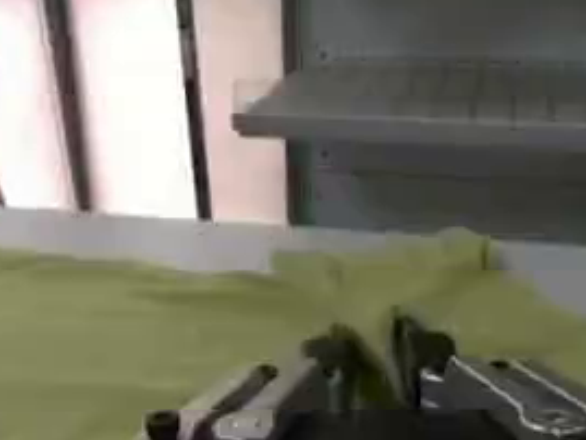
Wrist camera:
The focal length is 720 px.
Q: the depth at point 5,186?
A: 2.10 metres
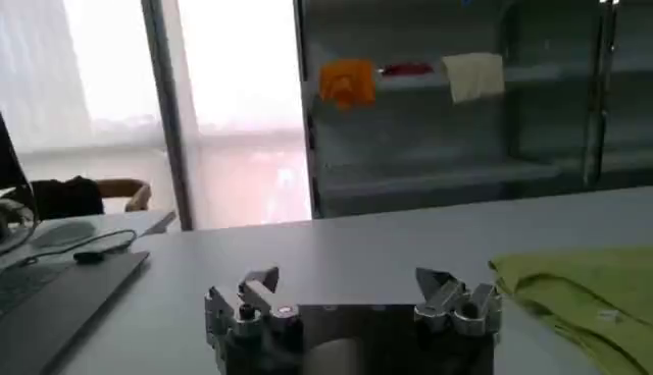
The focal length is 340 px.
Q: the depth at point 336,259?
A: 0.48 metres
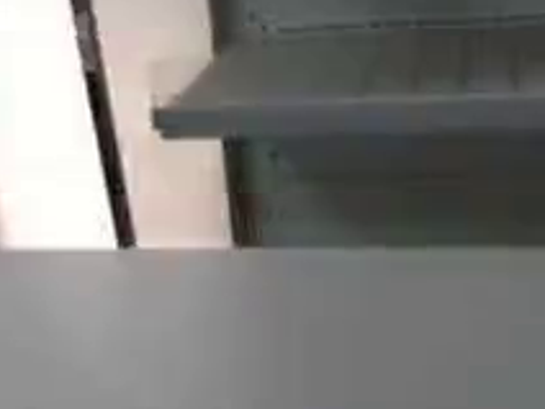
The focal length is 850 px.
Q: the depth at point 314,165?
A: 1.36 metres
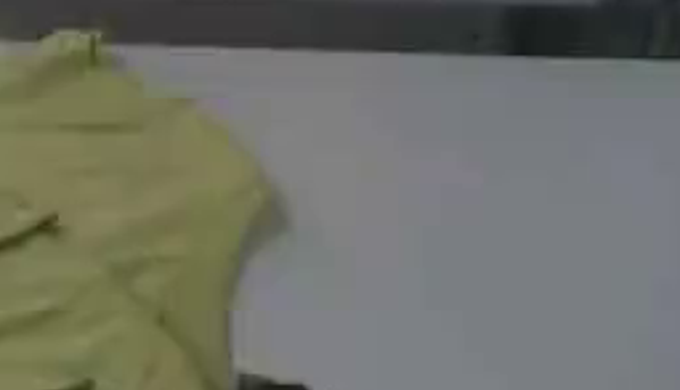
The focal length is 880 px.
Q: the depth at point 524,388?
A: 0.26 metres
